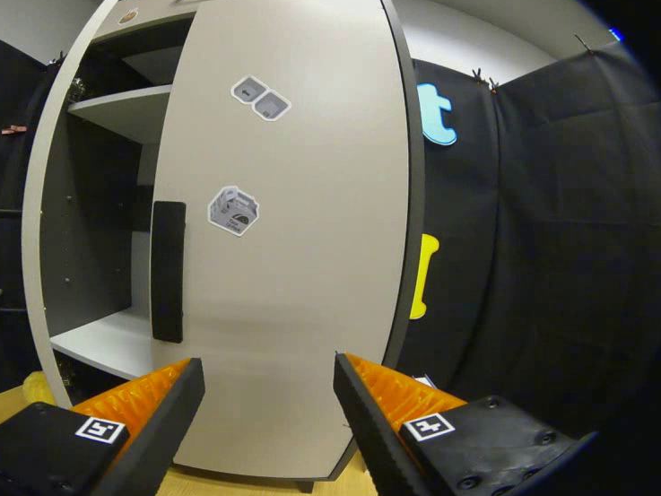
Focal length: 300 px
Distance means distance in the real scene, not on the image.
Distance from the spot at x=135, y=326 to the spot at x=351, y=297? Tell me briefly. Just about 43.5 cm.
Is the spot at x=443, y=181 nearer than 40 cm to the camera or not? Nope.
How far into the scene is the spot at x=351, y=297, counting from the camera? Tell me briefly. I'd estimate 26.7 cm.
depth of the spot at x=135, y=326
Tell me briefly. I'd estimate 43.5 cm.
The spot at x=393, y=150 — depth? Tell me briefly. Roughly 26.0 cm.
